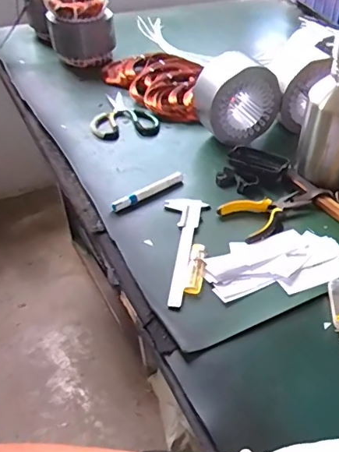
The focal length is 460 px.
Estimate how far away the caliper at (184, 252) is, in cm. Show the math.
Edge pixels: (197, 199), (168, 306)
Actual span across the line of sight ~ 16.1 cm
Apparent span = sqrt((197 - 168)**2 + (306 - 199)**2) = 111 px
Depth = focal length * actual span / apparent span = 460 * 16.1 / 111 = 66.7 cm
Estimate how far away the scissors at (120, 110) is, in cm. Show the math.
Edge pixels: (89, 123), (160, 123)
Actual span across the line of sight ~ 14.4 cm
Apparent span = 160 - 89 = 71 px
Depth = focal length * actual span / apparent span = 460 * 14.4 / 71 = 93.3 cm
